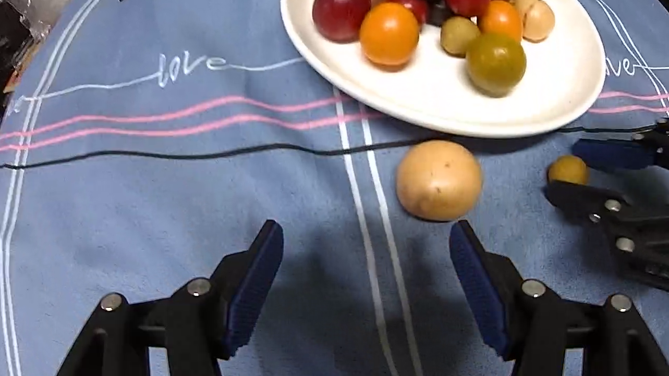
> In pixel coordinates, is x of the small yellow-orange fruit at (567, 170) minus x of the tan round fruit at (439, 180) positive or negative? Answer in JSON.
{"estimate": "positive"}
> If the image is given a quarter turn clockwise, would the small yellow-orange fruit at (567, 170) end up above or below the tan round fruit at (439, 180)? Answer in JSON.
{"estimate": "below"}
